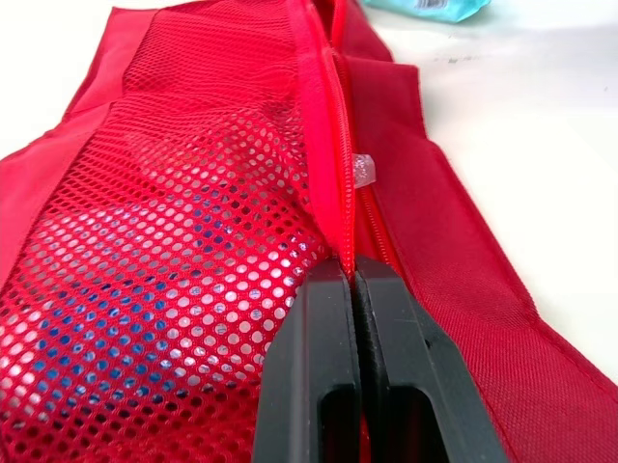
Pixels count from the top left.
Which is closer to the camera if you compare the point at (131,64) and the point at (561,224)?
The point at (561,224).
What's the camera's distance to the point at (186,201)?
0.116 m.
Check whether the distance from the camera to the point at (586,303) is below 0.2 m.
Yes.
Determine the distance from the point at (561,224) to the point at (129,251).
0.141 m.
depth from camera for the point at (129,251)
0.108 m.
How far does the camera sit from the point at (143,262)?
0.105 m.
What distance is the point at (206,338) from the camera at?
0.090 m.
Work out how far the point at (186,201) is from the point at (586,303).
0.122 m.
